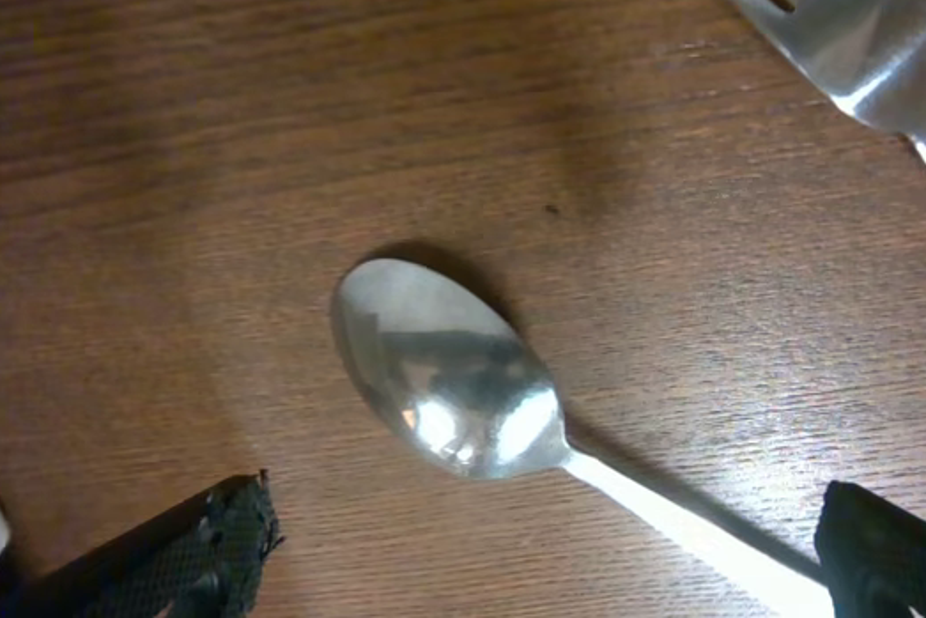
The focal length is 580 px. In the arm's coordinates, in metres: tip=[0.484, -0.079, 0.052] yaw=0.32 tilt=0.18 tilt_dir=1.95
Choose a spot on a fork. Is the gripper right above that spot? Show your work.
Fork: at (859, 32)
Spot straight below the gripper: (541, 386)
Error right in the picture ~ 0.069 m
Error up in the picture ~ 0.084 m
Picture right, in the arm's axes = (cos(yaw), sin(yaw)) = (cos(0.32), sin(0.32)) = (0.949, 0.315)
Picture up, in the arm's axes = (-sin(yaw), cos(yaw)) = (-0.315, 0.949)
Move = error right * picture right + error up * picture up = 0.069 * (0.949, 0.315) + 0.084 * (-0.315, 0.949) = (0.039, 0.101) m
Target = tip + move = (0.484, -0.079) + (0.039, 0.101) = (0.523, 0.022) m
Distance to move = sqrt(0.039**2 + 0.101**2) = 0.108 m
Lined up (within 0.02 m)? 0.108 >= 0.02, so no
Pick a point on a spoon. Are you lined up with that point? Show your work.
Spoon: at (450, 379)
Spot straight below the gripper: (541, 386)
Error right in the picture ~ -0.023 m
Error up in the picture ~ 0.001 m
Picture right, in the arm's axes = (cos(yaw), sin(yaw)) = (cos(0.32), sin(0.32)) = (0.949, 0.315)
Picture up, in the arm's axes = (-sin(yaw), cos(yaw)) = (-0.315, 0.949)
Move = error right * picture right + error up * picture up = -0.023 * (0.949, 0.315) + 0.001 * (-0.315, 0.949) = (-0.022, -0.006) m
Target = tip + move = (0.484, -0.079) + (-0.022, -0.006) = (0.462, -0.085) m
Distance to move = sqrt((-0.022)**2 + (-0.006)**2) = 0.023 m
Lined up (within 0.02 m)? 0.023 >= 0.02, so no
